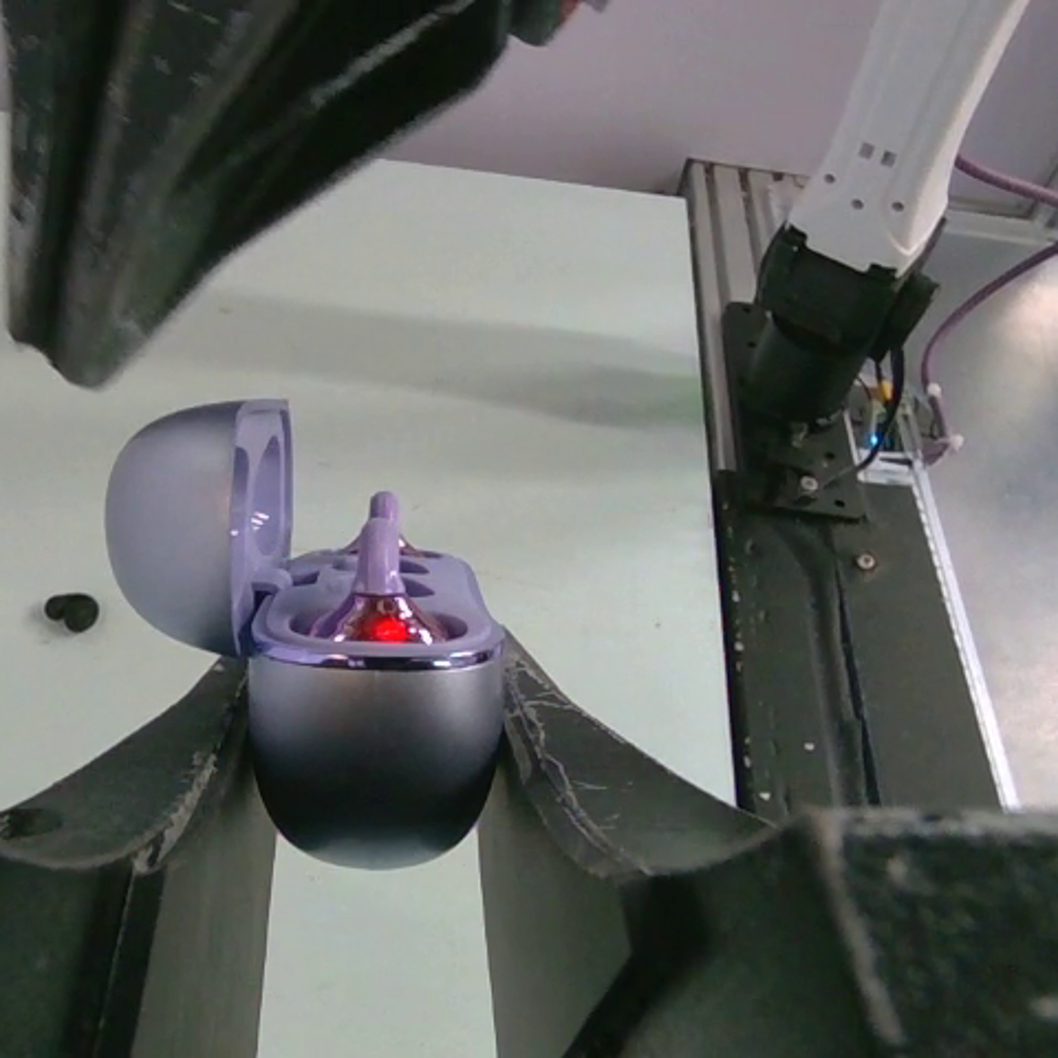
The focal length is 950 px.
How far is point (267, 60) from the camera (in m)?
0.112
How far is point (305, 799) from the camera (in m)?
0.098
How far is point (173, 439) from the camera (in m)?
0.100
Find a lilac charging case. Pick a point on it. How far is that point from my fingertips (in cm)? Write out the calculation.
Where the fingertips would meet: pixel (384, 651), depth ≈ 14.9 cm
Lilac charging case: pixel (378, 715), depth ≈ 9.5 cm
Ahead = object depth - fingertip depth = 9.5 - 14.9 = -5.4 cm
Right of the fingertips ≈ 0.0 cm
Down from the fingertips ≈ 0.0 cm
Distance = √(ahead² + right² + down²) = √((-5.4)² + 0.0² + 0.0²) = 5.4 cm
